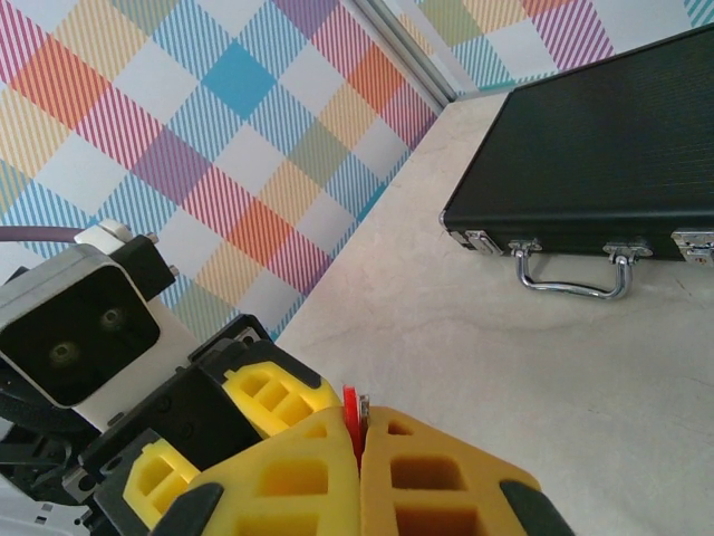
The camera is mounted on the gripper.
point (482, 336) observed depth (centimetres): 43
measured depth of point (290, 26) (centimetres): 71
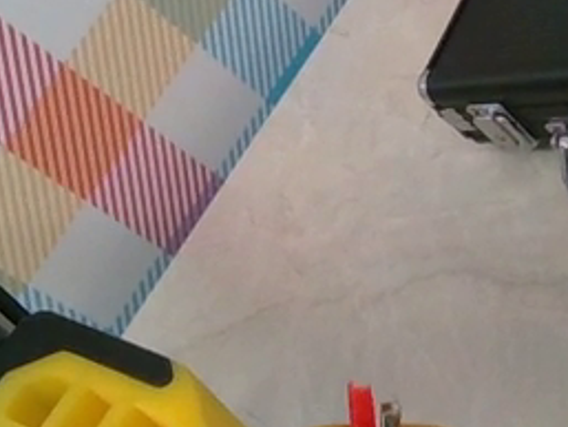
point (146, 264) observed depth (centimetres): 83
measured depth of point (478, 144) (centimetres): 54
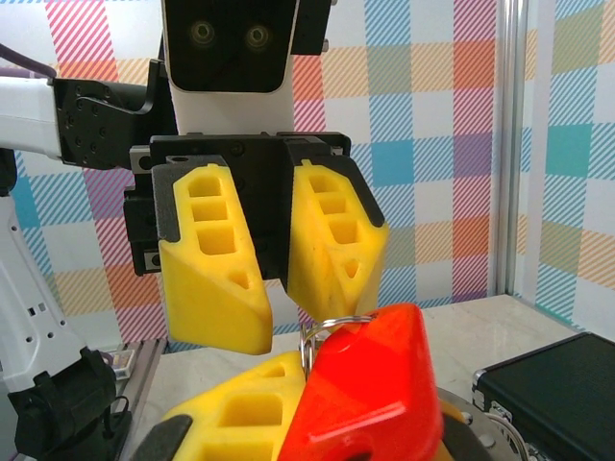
point (248, 67) observed depth (centimetres): 14
measured depth of point (95, 217) (centimetres): 67
